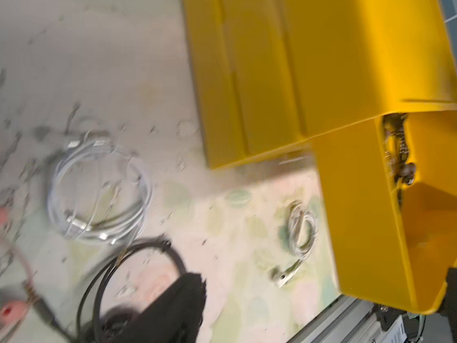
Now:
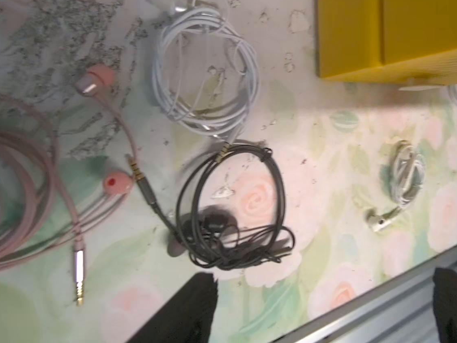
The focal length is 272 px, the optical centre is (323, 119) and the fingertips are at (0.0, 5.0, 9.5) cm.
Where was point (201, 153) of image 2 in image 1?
[100, 261]
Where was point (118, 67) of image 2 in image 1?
[11, 204]
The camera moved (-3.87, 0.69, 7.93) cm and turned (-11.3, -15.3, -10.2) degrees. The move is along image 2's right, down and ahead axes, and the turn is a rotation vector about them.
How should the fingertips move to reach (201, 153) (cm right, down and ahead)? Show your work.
Same point in image 1: (100, 261)
Lens distortion: small
Without the rotation = (100, 261) rotated by (11.3, 15.3, 10.2) degrees = (198, 156)
Shift in x = 198 - 201 = -3 px, too small to triangulate
Estimated depth ≈ 19.0 cm
Right of the camera ≈ -8.5 cm
Down from the camera ≈ 2.2 cm
Offset = (right, down, depth) - fingertips = (-8.5, 2.2, 19.0) - (0.0, 5.0, 9.5) = (-8.5, -2.8, 9.5) cm
Would the fingertips close on that exact spot? no
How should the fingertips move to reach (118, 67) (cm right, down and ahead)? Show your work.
Same point in image 1: (11, 204)
Lens distortion: small, but non-square pixels can throw off triangulation
Estimated depth ≈ 16.4 cm
Right of the camera = (x - centre x) * depth / focal length = (118 - 323) * 16.4 / 272 = -12.4 cm
Down from the camera = (y - centre y) * depth / focal length = (67 - 119) * 16.4 / 272 = -3.1 cm
Offset = (right, down, depth) - fingertips = (-12.4, -3.1, 16.4) - (0.0, 5.0, 9.5) = (-12.4, -8.1, 6.9) cm
Would the fingertips close on that exact spot? no
